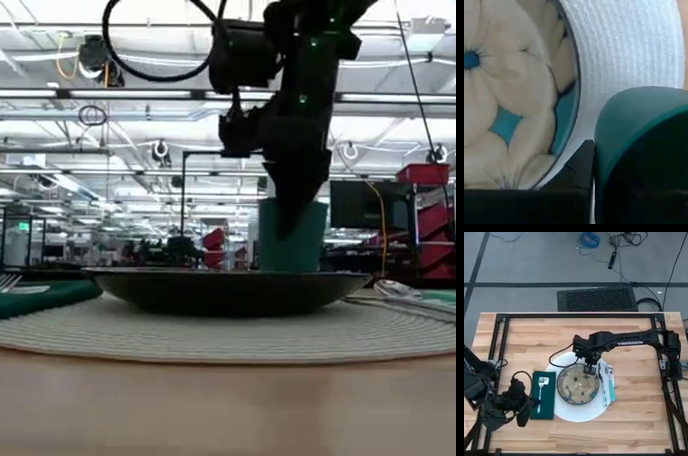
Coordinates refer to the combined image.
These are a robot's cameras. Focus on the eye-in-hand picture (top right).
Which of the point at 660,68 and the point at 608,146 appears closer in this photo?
the point at 608,146

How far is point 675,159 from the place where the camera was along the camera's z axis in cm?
13.1

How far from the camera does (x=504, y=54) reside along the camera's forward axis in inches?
5.80

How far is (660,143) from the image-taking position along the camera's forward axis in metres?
0.134

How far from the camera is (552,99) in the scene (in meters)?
0.147

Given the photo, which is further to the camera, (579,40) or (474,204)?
(579,40)

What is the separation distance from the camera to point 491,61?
0.149 meters

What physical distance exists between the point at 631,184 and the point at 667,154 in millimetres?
84

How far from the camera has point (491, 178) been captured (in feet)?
0.532

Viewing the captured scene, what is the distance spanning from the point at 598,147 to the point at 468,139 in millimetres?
118

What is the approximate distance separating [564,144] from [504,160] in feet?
0.167

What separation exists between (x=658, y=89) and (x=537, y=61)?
88 millimetres

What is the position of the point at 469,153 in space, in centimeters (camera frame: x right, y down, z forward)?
(-8.7, 3.4, 16.2)

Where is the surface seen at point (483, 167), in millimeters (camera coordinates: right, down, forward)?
(-76, 45, 163)

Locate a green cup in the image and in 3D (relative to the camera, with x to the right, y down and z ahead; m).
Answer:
[674, 143], at (0.063, 0.020, 0.130)

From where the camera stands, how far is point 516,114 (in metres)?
0.155

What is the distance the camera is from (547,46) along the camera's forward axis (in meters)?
0.140

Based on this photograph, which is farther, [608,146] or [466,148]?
[466,148]
